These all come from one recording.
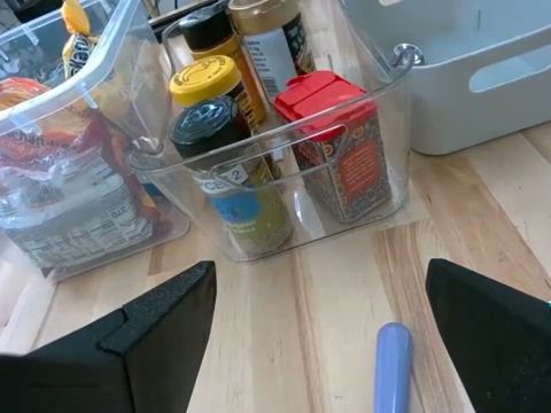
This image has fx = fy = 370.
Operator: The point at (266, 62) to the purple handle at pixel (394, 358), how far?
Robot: 256 millimetres
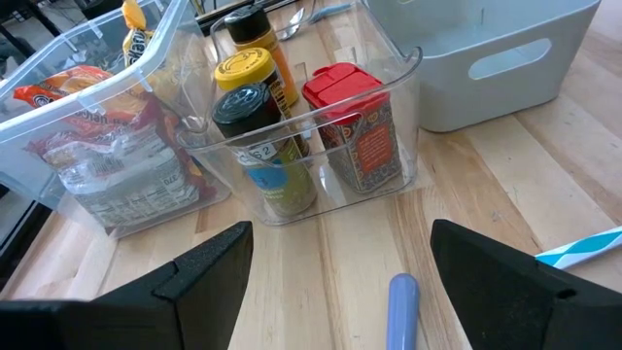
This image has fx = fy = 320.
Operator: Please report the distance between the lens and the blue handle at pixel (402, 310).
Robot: 193 millimetres
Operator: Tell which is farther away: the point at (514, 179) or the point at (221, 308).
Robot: The point at (514, 179)
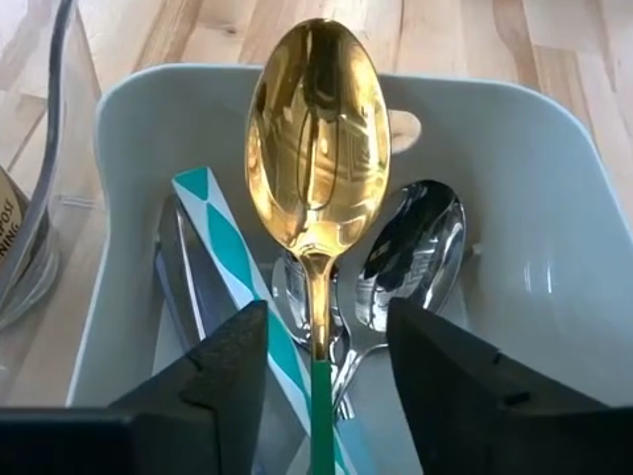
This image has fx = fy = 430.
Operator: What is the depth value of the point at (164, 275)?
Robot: 140 millimetres
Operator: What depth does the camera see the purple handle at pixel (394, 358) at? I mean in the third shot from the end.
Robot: 185 millimetres
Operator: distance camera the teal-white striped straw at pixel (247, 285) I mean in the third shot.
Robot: 136 millimetres
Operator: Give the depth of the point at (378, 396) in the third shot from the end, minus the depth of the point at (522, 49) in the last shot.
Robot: -96 millimetres
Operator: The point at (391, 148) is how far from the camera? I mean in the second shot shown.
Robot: 232 millimetres
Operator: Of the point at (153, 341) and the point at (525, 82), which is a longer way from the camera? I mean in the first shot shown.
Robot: The point at (525, 82)
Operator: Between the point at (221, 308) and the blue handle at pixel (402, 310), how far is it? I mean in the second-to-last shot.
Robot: 145 millimetres
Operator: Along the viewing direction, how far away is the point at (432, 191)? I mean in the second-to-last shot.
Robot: 253 millimetres
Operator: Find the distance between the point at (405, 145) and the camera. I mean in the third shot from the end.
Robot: 215 millimetres
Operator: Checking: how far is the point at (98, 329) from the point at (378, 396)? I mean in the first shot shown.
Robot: 156 millimetres
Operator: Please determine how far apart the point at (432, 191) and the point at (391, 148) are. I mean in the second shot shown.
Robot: 55 millimetres
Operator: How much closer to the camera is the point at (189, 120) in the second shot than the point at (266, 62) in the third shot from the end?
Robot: 66 millimetres
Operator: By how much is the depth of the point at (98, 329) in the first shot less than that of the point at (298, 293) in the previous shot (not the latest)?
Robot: 165 millimetres
